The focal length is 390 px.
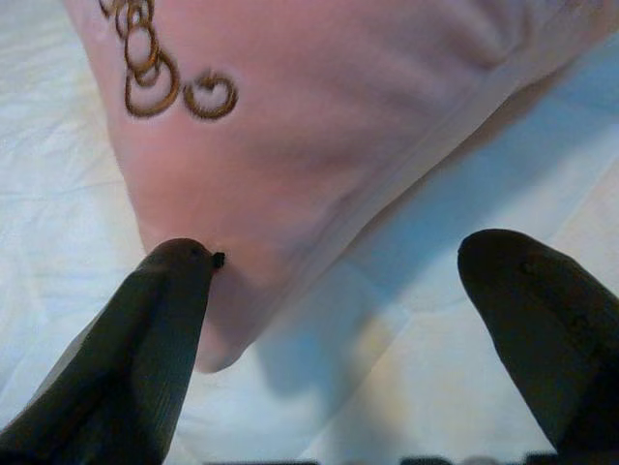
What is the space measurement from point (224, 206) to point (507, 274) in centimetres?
6.7

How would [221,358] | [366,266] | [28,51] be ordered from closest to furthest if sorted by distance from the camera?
1. [221,358]
2. [366,266]
3. [28,51]

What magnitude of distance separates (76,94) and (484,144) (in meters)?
0.317

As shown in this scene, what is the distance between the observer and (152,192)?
10.7 centimetres

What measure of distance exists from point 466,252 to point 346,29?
59mm

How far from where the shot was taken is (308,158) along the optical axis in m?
0.094

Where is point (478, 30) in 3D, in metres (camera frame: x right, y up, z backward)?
(0.038, 0.045, -0.089)

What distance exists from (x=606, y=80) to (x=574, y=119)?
0.022 meters

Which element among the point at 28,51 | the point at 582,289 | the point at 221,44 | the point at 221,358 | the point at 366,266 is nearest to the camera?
the point at 582,289

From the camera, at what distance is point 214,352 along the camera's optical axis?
119mm

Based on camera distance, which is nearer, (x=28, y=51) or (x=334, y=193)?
(x=334, y=193)

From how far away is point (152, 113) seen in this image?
4.06 inches

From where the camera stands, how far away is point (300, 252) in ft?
0.344

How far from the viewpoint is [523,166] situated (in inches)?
6.02

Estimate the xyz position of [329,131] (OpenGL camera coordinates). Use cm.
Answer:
(0.5, 2.3, -9.2)

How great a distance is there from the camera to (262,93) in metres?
0.090

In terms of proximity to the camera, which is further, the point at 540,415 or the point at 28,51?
the point at 28,51

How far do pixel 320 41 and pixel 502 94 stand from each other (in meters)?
0.067

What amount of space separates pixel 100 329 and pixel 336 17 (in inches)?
2.94

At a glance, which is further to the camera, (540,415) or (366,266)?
(366,266)

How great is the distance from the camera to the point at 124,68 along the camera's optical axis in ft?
0.358

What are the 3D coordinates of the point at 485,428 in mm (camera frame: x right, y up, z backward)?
(54, -62, -121)

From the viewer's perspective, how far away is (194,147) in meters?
0.098
